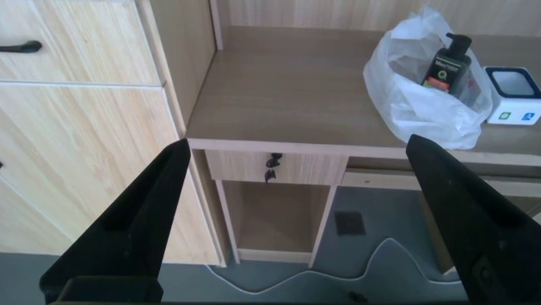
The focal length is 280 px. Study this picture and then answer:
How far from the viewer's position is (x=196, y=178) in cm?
59.0

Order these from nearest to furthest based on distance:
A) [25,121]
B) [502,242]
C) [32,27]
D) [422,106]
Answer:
[502,242]
[32,27]
[422,106]
[25,121]

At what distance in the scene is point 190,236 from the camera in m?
0.767

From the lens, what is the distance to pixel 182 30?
0.467 m

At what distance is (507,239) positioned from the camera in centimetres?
7.4

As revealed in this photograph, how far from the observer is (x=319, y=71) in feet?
2.079

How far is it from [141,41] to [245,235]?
714 millimetres

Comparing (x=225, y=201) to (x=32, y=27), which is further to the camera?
(x=225, y=201)

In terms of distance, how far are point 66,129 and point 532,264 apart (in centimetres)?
59.9

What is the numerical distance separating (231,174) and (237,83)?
196mm

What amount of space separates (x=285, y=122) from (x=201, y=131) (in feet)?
0.511

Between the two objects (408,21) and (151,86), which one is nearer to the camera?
(151,86)

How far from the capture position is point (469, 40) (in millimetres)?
500

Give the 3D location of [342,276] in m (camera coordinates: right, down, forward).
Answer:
(0.250, 0.431, 0.956)

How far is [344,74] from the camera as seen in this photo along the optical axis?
63.0cm

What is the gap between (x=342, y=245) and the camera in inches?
40.24

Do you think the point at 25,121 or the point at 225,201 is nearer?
the point at 25,121

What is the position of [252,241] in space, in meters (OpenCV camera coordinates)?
(-0.060, 0.298, 0.925)

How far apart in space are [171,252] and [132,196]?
2.817 feet

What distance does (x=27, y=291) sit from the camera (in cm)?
90.9

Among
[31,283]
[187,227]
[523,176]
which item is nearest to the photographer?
[523,176]

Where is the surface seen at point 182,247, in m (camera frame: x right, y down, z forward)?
(-0.259, 0.282, 0.819)

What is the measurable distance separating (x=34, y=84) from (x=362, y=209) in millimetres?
1049
